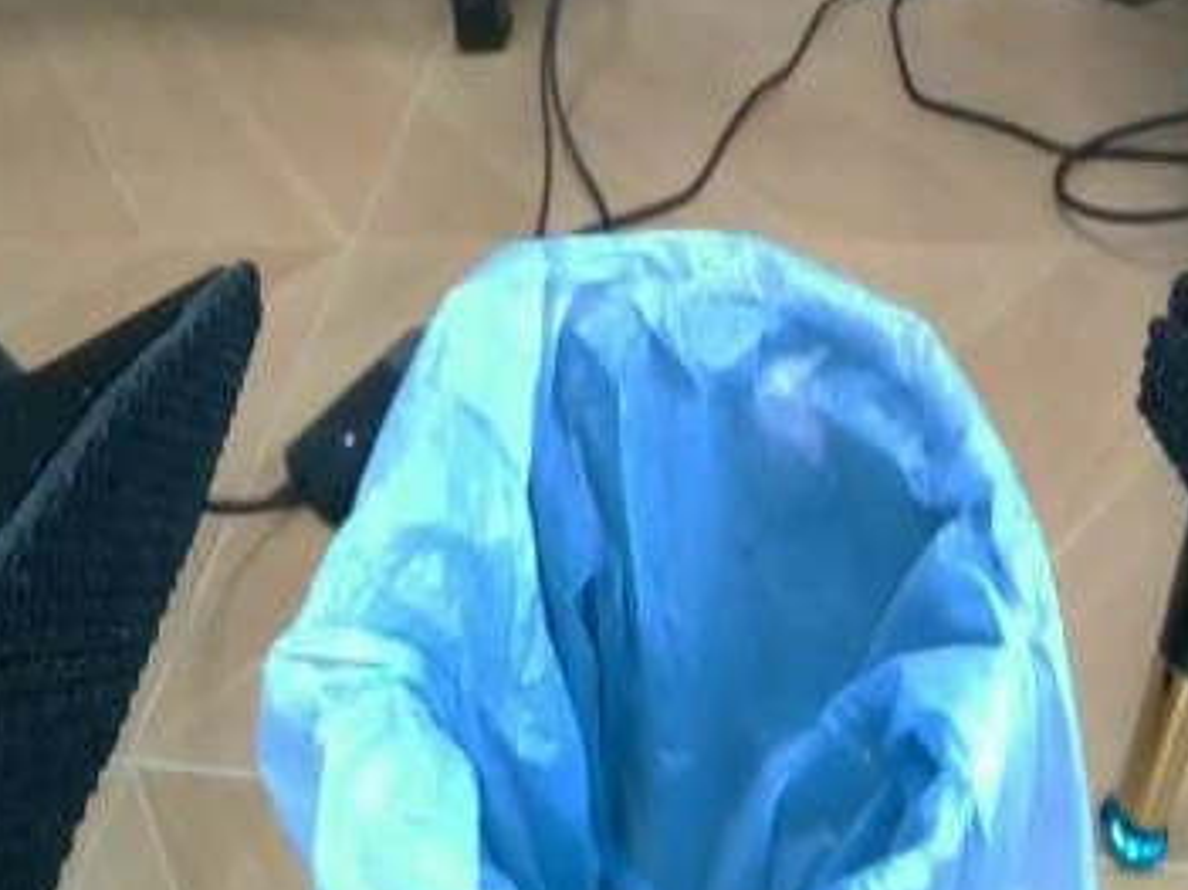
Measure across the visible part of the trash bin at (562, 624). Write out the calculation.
True span ≈ 23.8 cm
Edges: (296, 624), (1057, 624)
Apparent span = 1057 − 296 = 761 px
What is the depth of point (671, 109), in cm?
101.4
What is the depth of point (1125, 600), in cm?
63.4
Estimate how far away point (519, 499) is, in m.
0.392
